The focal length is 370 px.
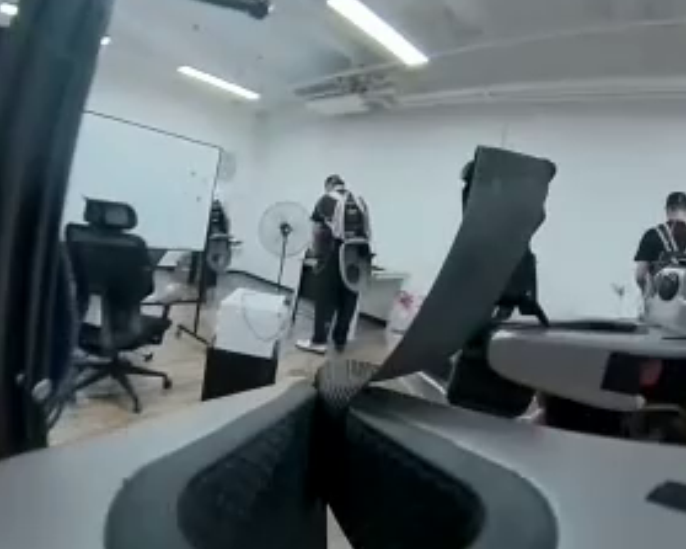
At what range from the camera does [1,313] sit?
14.9 cm

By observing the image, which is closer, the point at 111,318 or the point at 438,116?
the point at 111,318

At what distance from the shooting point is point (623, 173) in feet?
10.02

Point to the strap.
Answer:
[485, 262]

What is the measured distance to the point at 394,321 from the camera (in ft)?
14.05

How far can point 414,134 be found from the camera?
442.8 cm

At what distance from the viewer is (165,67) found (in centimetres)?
438.9

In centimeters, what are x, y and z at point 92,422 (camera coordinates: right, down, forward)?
(-133.1, 85.6, 176.0)

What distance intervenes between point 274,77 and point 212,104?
1.05 meters

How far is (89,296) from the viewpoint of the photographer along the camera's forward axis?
175.9 cm

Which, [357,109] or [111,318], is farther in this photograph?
[357,109]

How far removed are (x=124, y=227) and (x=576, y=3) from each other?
4.27m

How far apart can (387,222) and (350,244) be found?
147.7 centimetres

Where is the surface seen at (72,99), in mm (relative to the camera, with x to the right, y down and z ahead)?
(-138, -84, 146)

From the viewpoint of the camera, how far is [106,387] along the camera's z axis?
6.977 feet

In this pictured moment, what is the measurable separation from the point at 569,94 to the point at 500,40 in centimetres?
85.5

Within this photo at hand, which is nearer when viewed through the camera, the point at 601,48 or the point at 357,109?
the point at 601,48

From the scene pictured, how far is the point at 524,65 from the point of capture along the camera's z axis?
3415 millimetres
